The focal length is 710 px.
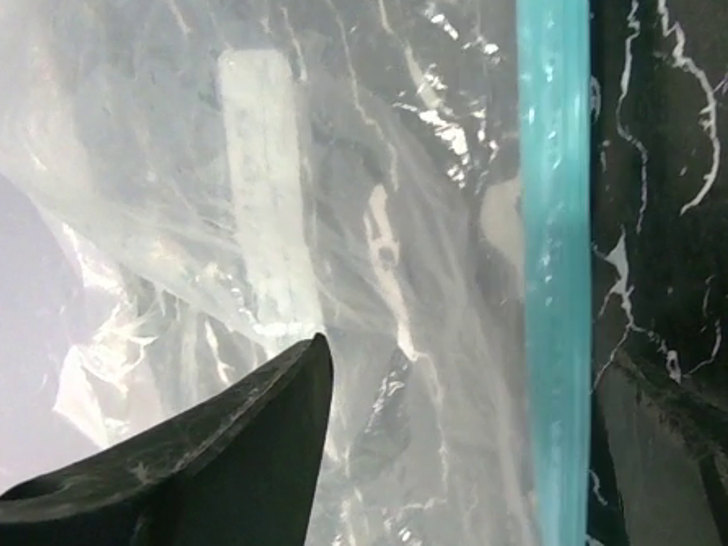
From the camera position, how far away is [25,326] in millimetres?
374

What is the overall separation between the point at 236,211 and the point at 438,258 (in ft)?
0.326

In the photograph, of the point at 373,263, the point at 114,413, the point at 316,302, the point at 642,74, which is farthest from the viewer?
the point at 114,413

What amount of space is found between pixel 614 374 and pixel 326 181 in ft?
0.358

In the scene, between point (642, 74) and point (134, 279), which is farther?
point (134, 279)

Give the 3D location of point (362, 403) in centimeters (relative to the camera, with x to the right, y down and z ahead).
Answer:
(0.0, 4.3, 23.6)

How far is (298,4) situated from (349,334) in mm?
100

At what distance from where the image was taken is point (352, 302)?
0.221 meters

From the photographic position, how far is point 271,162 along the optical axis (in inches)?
9.17

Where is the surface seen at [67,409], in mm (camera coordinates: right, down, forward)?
(-149, 70, 387)

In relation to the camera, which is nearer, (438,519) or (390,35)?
(390,35)

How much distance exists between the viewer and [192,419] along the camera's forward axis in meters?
0.109

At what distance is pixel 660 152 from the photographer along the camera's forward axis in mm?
128

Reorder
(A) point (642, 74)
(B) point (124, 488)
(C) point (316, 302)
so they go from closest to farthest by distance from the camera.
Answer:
(B) point (124, 488)
(A) point (642, 74)
(C) point (316, 302)

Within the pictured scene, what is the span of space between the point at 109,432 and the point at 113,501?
0.338m

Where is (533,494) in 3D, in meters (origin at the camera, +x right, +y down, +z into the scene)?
(0.046, 0.059, 0.184)

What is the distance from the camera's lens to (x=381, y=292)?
20.9 centimetres

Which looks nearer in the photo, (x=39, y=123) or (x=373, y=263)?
(x=373, y=263)

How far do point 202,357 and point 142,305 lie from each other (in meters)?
0.054

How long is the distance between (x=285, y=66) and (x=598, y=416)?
5.20 inches

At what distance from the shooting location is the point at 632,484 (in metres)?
0.119

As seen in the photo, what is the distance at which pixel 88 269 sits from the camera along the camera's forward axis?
384 millimetres

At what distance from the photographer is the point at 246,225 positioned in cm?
25.7
